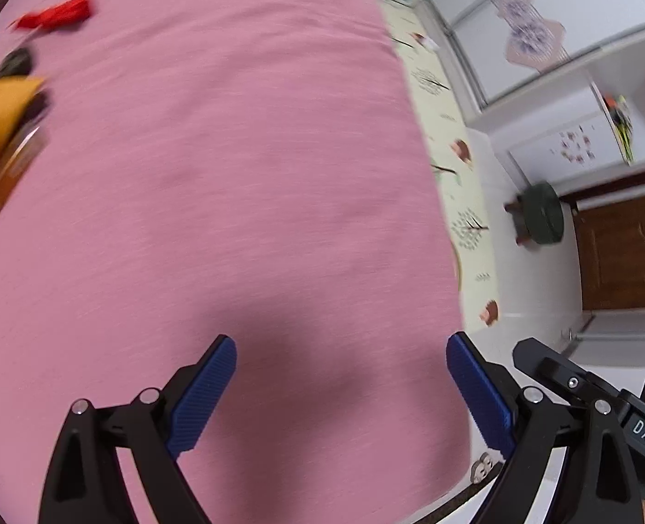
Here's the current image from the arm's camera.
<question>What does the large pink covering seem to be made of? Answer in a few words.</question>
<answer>Fabric, like a tablecloth.</answer>
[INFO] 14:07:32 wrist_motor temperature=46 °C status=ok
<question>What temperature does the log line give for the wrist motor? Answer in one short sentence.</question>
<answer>The wrist motor temperature is 46 °C.</answer>
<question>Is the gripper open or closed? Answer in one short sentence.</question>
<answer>The gripper is open.</answer>
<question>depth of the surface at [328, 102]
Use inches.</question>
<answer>10.5 inches</answer>
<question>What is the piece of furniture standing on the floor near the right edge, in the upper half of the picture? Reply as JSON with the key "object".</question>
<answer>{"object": "stool"}</answer>
